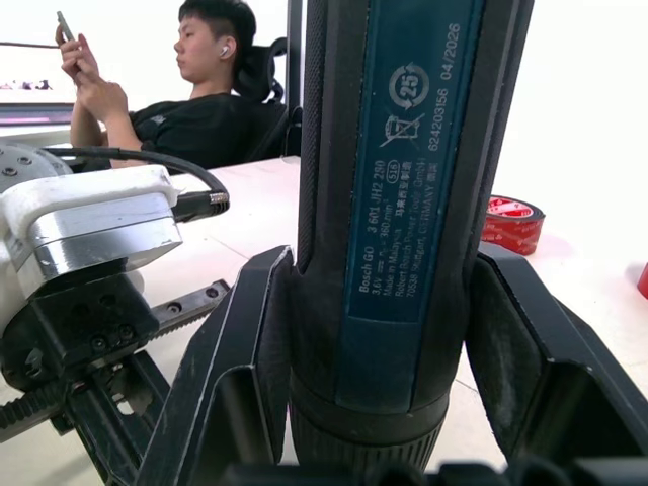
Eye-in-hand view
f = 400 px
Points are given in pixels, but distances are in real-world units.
range the spot at pixel (47, 221) to the spot at pixel (425, 454): 109mm
nearer the camera, the spot at pixel (447, 135) or the spot at pixel (425, 454): the spot at pixel (447, 135)
distance from camera to the spot at pixel (318, 295): 77mm
sensor-to-spot at pixel (492, 292) distance: 71mm
the spot at pixel (413, 222) depth (from camera): 67mm
camera range to the spot at pixel (54, 233): 99mm
distance from camera to the spot at pixel (47, 221): 99mm
